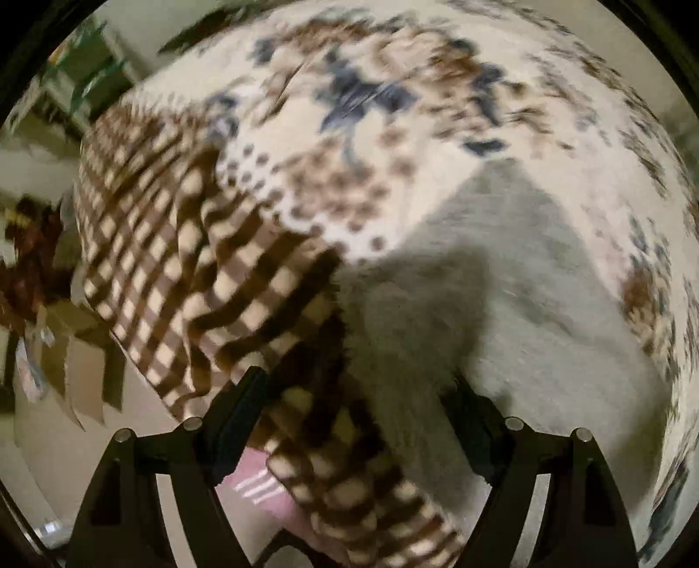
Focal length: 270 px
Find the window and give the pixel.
I don't see a window.
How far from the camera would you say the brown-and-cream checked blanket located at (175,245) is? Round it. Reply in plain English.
The distance between the lens and the brown-and-cream checked blanket located at (175,245) is 6 in.
